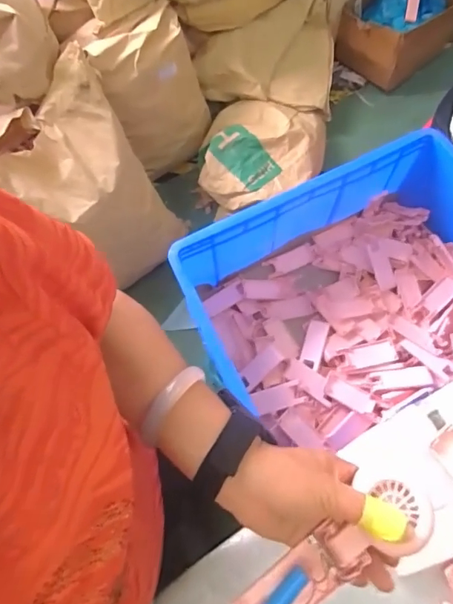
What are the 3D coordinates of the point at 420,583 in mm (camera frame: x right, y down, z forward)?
(191, 266, 500)

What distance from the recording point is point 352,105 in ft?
5.077

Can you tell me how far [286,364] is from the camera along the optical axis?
32.62 inches

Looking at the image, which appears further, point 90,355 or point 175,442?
point 175,442

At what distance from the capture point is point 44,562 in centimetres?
25.8

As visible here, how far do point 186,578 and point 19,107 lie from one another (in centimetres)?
99.7

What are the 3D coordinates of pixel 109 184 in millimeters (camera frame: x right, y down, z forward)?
(-288, -295, 1055)

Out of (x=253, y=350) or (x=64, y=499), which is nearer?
(x=64, y=499)

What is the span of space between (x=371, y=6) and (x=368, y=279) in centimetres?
118.5

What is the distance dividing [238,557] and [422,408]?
261mm

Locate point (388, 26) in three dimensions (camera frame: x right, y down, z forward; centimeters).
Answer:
(57.3, -98.1, 141.7)

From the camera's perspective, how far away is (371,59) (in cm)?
148.2

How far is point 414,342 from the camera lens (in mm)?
821

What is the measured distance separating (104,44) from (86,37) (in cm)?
11.2

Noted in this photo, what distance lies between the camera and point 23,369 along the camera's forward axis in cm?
23.6

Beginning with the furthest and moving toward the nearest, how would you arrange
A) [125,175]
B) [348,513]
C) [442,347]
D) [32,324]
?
[125,175] > [442,347] > [348,513] > [32,324]

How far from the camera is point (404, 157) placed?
0.802 meters

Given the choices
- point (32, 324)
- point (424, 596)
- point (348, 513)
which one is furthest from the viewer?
point (424, 596)

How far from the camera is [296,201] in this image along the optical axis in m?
0.728

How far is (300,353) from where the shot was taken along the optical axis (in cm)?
83.4

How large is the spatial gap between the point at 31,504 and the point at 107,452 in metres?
0.051

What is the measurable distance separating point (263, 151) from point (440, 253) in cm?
64.1

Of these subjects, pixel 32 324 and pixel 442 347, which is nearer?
pixel 32 324
